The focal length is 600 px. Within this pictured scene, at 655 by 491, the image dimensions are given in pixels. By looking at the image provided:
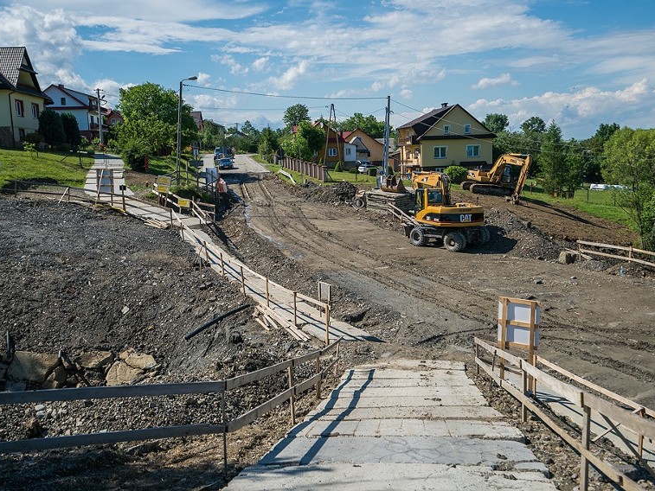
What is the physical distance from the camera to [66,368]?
55.2 ft

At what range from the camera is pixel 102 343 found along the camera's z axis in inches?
708

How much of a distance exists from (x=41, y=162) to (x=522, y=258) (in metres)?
32.6

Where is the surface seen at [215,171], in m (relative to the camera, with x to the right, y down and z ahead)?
(-8.34, -5.49, 44.64)

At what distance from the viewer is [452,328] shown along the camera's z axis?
17217 millimetres

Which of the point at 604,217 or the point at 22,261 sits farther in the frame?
the point at 604,217

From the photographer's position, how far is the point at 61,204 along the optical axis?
3232 cm

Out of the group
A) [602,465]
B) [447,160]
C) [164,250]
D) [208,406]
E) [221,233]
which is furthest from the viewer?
[447,160]

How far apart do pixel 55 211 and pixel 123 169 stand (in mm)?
14776

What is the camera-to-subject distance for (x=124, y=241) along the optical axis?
26.3 meters

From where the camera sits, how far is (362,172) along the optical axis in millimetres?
59720

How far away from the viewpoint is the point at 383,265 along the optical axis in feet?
84.0

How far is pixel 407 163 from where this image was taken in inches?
2300

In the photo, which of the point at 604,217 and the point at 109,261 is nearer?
the point at 109,261

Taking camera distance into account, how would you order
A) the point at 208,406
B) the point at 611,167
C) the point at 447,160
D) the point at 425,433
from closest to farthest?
1. the point at 425,433
2. the point at 208,406
3. the point at 611,167
4. the point at 447,160

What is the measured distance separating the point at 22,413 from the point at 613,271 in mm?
22102

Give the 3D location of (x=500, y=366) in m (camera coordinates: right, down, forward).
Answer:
(2.95, 2.07, 10.22)

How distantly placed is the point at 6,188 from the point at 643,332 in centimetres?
3196

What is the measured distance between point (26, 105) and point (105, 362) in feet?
132

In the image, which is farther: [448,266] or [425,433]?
[448,266]

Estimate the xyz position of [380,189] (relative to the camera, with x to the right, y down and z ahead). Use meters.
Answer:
(3.39, -3.58, 38.53)

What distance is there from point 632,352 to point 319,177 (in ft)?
121

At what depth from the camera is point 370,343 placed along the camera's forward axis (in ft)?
48.6
